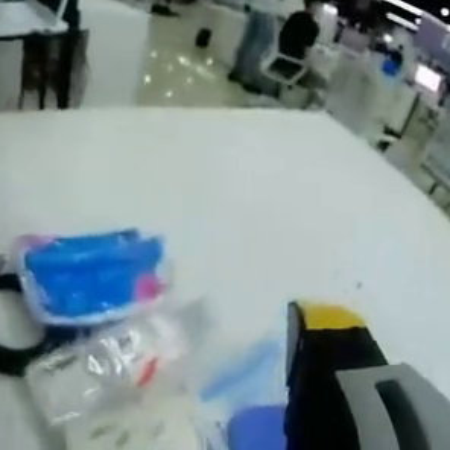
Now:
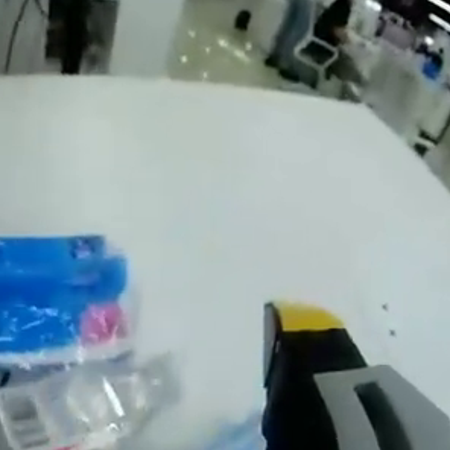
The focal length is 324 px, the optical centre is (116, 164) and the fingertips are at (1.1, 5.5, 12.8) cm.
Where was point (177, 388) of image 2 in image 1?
[214, 318]
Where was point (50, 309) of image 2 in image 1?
[111, 280]
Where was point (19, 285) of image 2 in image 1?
[86, 265]
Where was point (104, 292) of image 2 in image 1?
[148, 262]
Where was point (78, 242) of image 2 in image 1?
[118, 235]
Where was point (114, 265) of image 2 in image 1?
[156, 242]
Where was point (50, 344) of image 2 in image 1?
[114, 304]
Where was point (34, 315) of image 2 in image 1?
[100, 285]
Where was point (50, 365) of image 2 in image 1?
[116, 319]
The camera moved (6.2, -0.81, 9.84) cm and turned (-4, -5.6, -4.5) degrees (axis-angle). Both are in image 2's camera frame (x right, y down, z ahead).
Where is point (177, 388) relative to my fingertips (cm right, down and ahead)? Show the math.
Same point in image 1: (214, 318)
Lens distortion: too large to triangulate
Depth ≈ 18.0 cm
Right of the camera ≈ 4.2 cm
Down from the camera ≈ 15.4 cm
From the fingertips = (right, down, depth) - fingertips = (4.2, 15.4, 18.0) - (1.1, 5.5, 12.8) = (3.1, 9.9, 5.2) cm
Between the fingers? no
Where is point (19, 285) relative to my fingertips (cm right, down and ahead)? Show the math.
Same point in image 1: (86, 265)
Lens distortion: too large to triangulate
Depth ≈ 18.5 cm
Right of the camera ≈ -6.1 cm
Down from the camera ≈ 7.5 cm
From the fingertips = (right, down, depth) - fingertips = (-6.1, 7.5, 18.5) - (1.1, 5.5, 12.8) = (-7.2, 2.0, 5.7) cm
Between the fingers? no
